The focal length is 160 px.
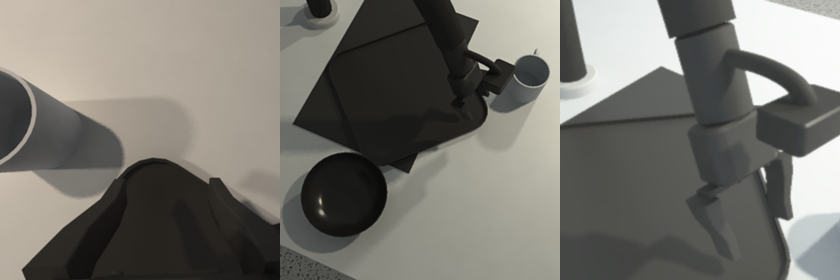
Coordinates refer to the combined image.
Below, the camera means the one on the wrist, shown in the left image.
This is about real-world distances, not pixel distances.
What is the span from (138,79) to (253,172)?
0.199 metres

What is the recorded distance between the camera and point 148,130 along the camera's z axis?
0.685 feet

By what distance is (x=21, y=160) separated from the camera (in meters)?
0.150

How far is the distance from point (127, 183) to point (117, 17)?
0.771ft

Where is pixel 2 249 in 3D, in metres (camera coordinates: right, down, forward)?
(-0.141, 0.117, 0.210)

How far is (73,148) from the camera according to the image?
20.3cm

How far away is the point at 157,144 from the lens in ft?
0.673

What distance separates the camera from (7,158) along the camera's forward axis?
13.8cm

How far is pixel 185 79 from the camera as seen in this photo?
21.3cm

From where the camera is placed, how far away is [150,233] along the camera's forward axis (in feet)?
0.615

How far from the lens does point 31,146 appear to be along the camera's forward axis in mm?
145

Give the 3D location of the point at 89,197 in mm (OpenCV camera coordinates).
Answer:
(-56, 67, 206)
